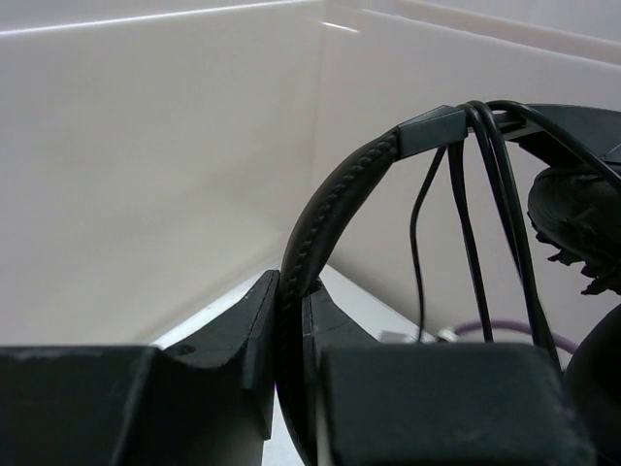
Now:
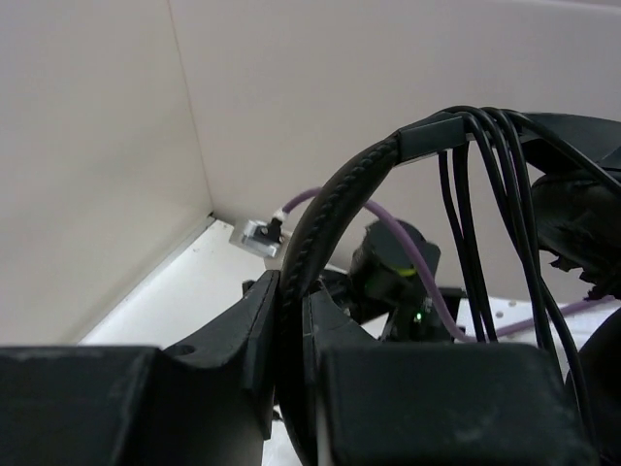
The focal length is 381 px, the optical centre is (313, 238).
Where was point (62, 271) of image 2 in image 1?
[162, 269]
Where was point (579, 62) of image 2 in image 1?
out of view
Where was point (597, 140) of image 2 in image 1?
moved
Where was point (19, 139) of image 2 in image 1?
[167, 143]
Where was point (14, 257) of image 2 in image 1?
[129, 248]
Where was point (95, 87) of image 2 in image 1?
[239, 108]
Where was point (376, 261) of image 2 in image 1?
moved
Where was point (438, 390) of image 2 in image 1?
on the gripper
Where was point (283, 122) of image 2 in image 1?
[401, 173]
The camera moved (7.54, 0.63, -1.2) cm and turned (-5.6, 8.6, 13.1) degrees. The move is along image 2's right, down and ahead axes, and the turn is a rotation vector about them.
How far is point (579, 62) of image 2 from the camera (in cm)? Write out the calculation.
Match in image 1: out of view, so can't triangulate
Depth by eye ≈ 46.7 cm
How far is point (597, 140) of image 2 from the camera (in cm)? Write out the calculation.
Match in image 1: it moved, so can't triangulate
Depth by eye ≈ 12.3 cm
